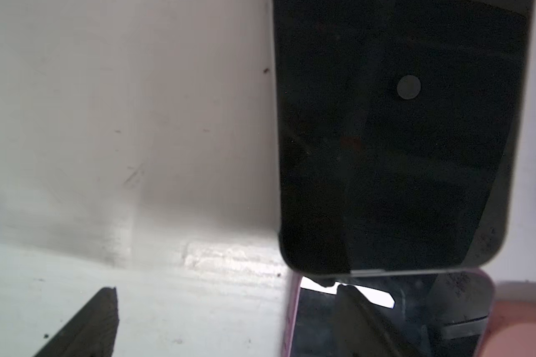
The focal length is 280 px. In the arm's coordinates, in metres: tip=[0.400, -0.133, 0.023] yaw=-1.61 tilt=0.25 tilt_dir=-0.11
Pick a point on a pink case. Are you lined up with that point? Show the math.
Pink case: at (527, 352)
Spot straight below the gripper: (228, 272)
Gap right in the picture: about 0.126 m
Gap up in the picture: about -0.036 m
Picture right, in the arm's axes = (cos(yaw), sin(yaw)) = (cos(-1.61), sin(-1.61)) = (-0.039, -0.999)
Picture up, in the arm's axes = (-sin(yaw), cos(yaw)) = (0.999, -0.039)
Move = gap right * picture right + gap up * picture up = 0.126 * (-0.039, -0.999) + (-0.036) * (0.999, -0.039) = (-0.041, -0.124) m
Goal = tip + move = (0.400, -0.133) + (-0.041, -0.124) = (0.359, -0.257) m
Length of the move = sqrt((-0.041)^2 + (-0.124)^2) = 0.131 m
Lined up (within 0.02 m)? 0.131 >= 0.02, so no
